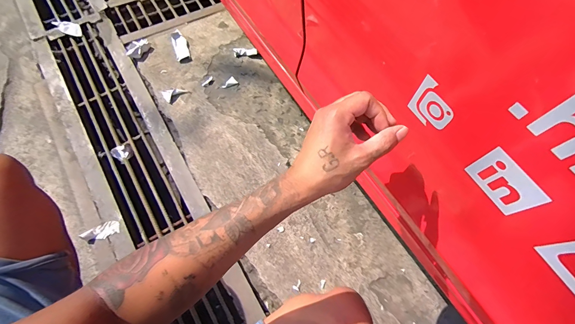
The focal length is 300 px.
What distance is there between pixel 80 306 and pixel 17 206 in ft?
0.814

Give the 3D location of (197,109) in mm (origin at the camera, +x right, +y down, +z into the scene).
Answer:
(-263, -154, 872)

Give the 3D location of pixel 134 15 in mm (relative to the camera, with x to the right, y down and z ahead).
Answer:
(-536, -513, 1041)

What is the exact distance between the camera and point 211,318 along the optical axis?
69.5 cm

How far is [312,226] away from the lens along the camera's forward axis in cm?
75.3

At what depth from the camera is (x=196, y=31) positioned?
1005 mm

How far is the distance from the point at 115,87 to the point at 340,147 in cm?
88.8

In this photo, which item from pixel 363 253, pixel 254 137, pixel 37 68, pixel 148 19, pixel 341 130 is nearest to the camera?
pixel 341 130

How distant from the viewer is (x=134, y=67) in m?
0.941

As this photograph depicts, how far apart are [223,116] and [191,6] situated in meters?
0.532

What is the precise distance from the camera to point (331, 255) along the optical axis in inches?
28.21

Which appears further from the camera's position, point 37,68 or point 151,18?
point 151,18

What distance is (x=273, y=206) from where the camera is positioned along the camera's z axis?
0.974ft

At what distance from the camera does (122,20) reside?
3.355ft

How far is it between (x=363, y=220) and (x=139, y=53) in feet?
2.800

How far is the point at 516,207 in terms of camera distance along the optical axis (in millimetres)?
261

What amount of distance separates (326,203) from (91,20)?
0.993m

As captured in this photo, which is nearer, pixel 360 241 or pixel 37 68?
pixel 360 241

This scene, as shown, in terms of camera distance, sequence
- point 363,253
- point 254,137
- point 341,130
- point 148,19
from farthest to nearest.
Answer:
point 148,19 → point 254,137 → point 363,253 → point 341,130

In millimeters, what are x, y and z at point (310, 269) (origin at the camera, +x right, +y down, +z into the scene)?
(54, 254, 703)

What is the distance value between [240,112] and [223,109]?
0.050 meters

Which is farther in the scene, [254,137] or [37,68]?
[37,68]

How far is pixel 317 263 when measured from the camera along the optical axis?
2.325 feet
